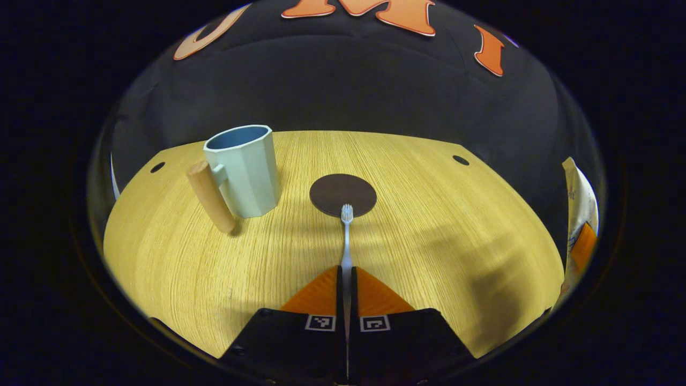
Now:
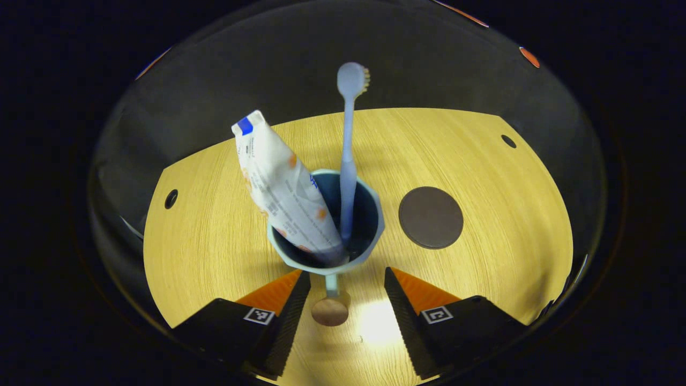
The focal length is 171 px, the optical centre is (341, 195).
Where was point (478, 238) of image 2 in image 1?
[395, 219]
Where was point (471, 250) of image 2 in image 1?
[383, 226]
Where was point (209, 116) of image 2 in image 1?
[212, 114]
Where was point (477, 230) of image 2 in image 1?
[394, 212]
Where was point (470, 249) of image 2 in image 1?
[381, 225]
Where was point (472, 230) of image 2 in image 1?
[387, 211]
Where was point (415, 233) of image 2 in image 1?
[319, 200]
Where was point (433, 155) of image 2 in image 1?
[364, 158]
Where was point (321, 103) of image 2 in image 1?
[289, 121]
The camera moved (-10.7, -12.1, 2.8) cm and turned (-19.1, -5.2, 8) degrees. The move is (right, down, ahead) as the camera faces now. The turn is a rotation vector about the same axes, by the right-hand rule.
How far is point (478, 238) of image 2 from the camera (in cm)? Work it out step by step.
In image 1: (395, 219)
Lens distortion: too large to triangulate
Depth by eye ≈ 18.4 cm
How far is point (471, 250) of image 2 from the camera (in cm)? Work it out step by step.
In image 1: (383, 226)
Lens distortion: too large to triangulate
Depth by eye ≈ 17.8 cm
